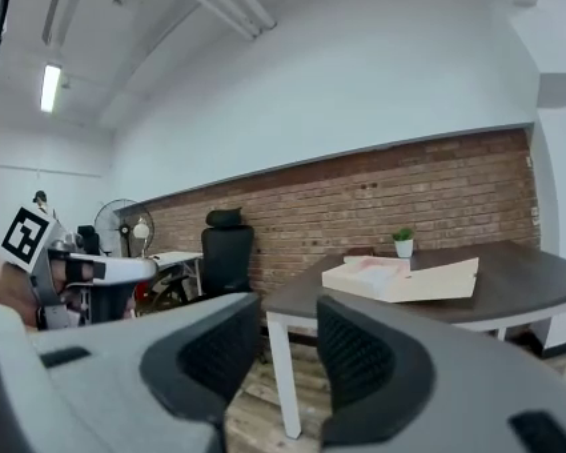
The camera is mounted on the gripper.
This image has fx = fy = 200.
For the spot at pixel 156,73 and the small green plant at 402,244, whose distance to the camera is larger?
the spot at pixel 156,73
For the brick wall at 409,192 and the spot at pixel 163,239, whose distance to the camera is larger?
the spot at pixel 163,239
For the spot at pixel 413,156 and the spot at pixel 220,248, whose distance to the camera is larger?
the spot at pixel 220,248
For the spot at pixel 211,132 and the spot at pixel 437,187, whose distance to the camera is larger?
the spot at pixel 211,132
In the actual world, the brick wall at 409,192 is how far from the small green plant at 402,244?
0.34 m
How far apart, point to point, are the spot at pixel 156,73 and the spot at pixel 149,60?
0.27 m
